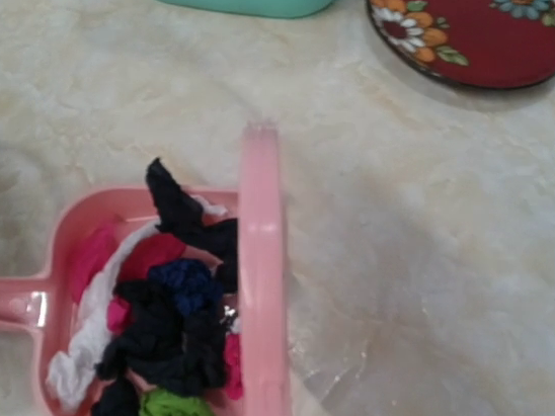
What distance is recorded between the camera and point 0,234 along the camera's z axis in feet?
0.973

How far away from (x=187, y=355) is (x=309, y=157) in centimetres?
14.8

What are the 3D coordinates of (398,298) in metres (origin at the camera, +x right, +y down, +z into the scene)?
(0.067, 0.049, 0.279)

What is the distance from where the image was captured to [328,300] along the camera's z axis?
0.912ft

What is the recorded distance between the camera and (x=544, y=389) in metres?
0.253

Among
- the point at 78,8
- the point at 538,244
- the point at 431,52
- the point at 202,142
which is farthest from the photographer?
the point at 78,8

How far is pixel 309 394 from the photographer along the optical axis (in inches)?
9.99

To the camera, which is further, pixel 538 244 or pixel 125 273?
pixel 538 244

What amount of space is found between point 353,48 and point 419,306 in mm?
196

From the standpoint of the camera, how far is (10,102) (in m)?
0.348

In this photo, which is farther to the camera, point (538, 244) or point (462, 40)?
point (462, 40)

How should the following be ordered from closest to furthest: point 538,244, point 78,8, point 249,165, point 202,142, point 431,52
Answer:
point 249,165 < point 538,244 < point 202,142 < point 431,52 < point 78,8

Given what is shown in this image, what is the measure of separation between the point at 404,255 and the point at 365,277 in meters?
0.027

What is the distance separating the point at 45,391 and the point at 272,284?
170mm

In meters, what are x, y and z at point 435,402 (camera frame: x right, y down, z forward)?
(0.082, 0.100, 0.251)

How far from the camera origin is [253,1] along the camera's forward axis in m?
0.367

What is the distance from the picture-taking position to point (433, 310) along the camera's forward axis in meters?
0.275

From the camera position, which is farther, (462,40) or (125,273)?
(462,40)

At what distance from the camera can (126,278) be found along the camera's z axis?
260mm

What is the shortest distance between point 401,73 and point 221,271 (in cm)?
19.8

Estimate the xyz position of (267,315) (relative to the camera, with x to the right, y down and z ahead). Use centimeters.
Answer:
(-0.2, 2.3, 10.7)

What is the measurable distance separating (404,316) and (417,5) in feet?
0.804

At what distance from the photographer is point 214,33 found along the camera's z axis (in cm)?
37.7
